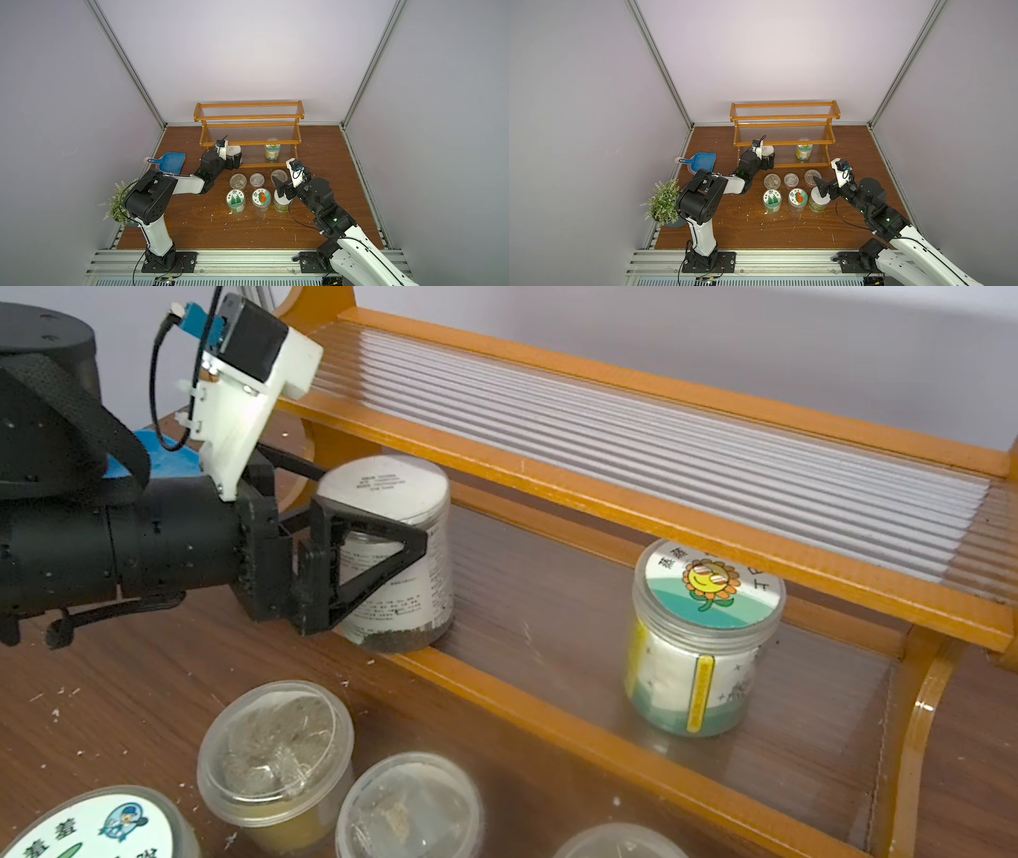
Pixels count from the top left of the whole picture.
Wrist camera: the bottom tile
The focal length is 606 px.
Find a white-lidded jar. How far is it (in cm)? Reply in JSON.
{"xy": [387, 494], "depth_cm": 40.0}
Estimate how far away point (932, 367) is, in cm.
46.3
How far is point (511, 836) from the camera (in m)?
0.36
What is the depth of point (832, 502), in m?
0.32
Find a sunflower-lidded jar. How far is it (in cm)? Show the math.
Position in the image: (699, 645)
Edges: (633, 625), (756, 666)
Size in the image = sqrt((756 - 633)**2 + (666 - 625)**2) = 130 px
True size ~ 7.1 cm
Distance from the camera = focal length * true size / size in the image = 606 * 7.1 / 130 = 33.1 cm
